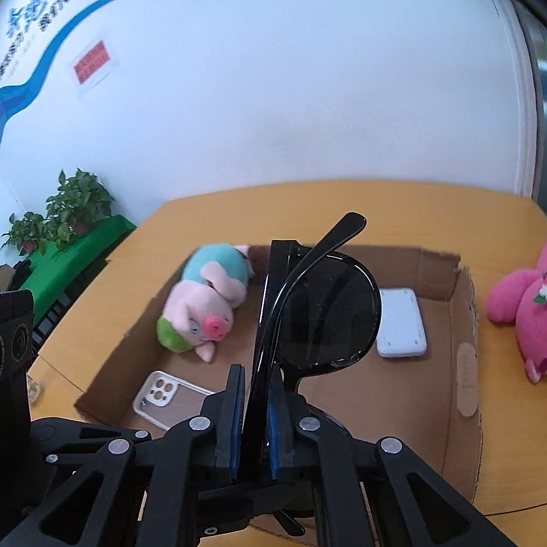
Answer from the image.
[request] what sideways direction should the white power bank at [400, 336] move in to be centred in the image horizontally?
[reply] left
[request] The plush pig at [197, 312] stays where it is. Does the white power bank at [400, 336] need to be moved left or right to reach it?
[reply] left
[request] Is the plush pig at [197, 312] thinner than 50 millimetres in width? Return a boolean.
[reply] false
